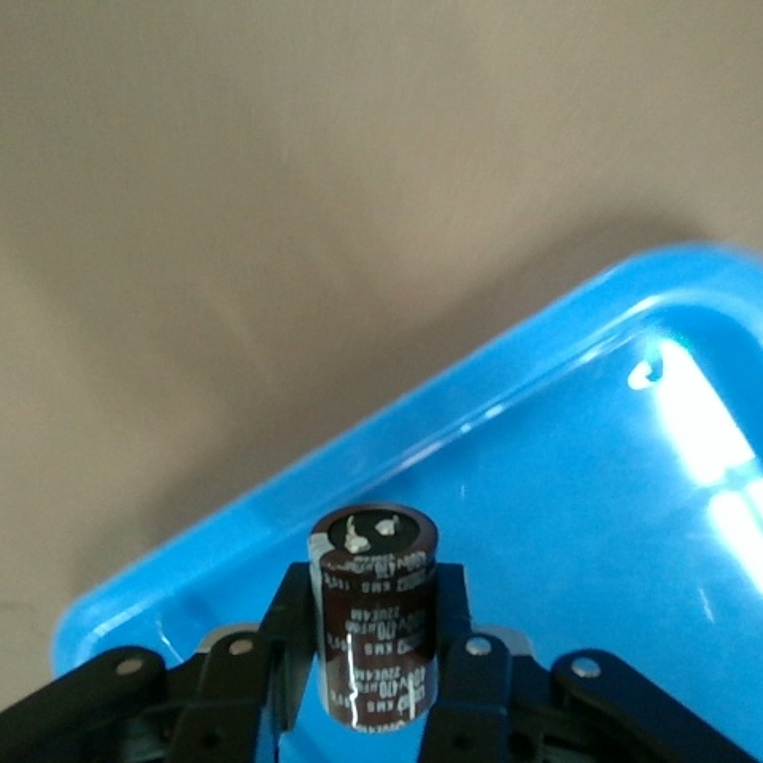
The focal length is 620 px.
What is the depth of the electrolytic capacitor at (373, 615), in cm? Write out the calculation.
Real size: about 5.2 cm
Edges: (373, 504), (373, 732)
Apparent size = 732 - 504 = 228 px
Depth = focal length * real size / apparent size = 620 * 5.2 / 228 = 14.1 cm
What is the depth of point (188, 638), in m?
0.230
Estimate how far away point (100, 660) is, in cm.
11.1
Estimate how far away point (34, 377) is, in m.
0.216
